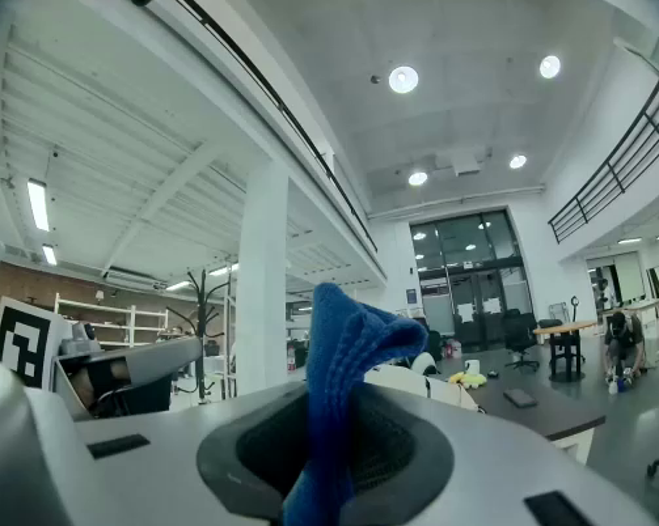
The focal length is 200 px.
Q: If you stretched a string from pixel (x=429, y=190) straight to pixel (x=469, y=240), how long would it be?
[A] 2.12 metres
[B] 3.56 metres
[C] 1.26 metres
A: [A] 2.12 metres
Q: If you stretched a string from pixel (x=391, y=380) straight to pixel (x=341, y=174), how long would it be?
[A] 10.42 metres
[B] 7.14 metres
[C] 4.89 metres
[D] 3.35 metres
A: [C] 4.89 metres
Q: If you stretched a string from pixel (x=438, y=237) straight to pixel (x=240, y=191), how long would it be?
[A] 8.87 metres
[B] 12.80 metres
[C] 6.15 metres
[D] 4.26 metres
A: [C] 6.15 metres
